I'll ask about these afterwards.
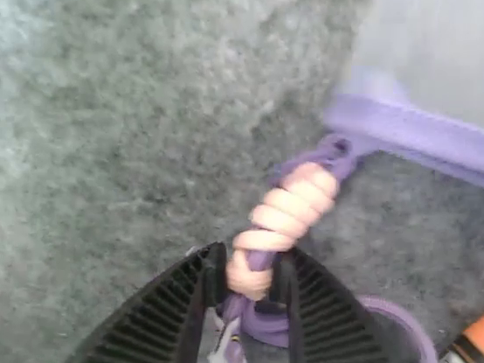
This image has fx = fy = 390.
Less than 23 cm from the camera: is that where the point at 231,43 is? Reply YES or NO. YES
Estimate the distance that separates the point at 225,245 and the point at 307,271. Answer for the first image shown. Around 3.0 cm
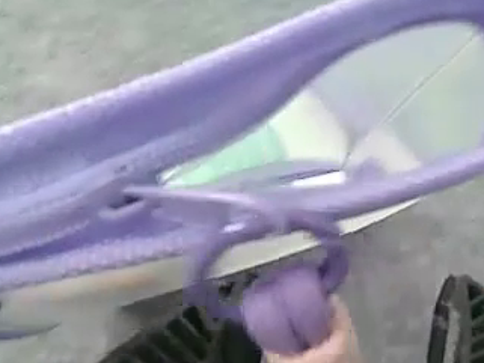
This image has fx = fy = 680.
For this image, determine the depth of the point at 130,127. Around 9.5 cm
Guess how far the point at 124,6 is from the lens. Around 41.8 cm
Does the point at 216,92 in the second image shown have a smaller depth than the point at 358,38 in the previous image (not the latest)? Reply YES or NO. YES
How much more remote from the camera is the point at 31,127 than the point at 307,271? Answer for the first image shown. Around 2.1 cm
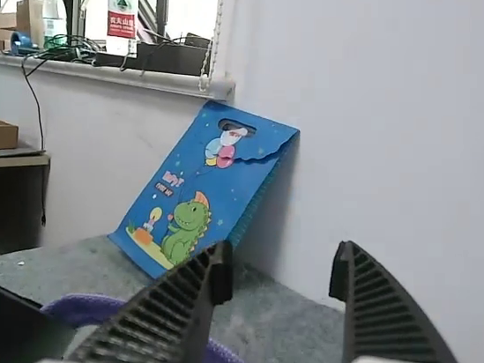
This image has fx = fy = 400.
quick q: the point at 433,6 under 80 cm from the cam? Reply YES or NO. YES
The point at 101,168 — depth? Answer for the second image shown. Around 9.8 cm
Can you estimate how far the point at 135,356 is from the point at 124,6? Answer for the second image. Around 34.3 cm
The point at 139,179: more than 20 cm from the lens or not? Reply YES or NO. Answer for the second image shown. NO
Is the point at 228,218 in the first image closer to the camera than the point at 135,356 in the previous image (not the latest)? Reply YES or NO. NO
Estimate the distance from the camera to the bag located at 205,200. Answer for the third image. Around 53.9 cm
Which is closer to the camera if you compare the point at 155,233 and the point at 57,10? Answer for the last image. The point at 155,233
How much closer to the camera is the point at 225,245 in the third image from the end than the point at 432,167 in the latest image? 27.6 cm
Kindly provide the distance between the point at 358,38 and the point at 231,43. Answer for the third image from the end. Around 4.0 cm
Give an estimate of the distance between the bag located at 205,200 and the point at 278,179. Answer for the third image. Around 10.3 cm
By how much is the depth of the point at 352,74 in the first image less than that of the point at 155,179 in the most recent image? 48.9 cm
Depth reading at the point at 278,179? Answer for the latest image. Around 54.7 cm
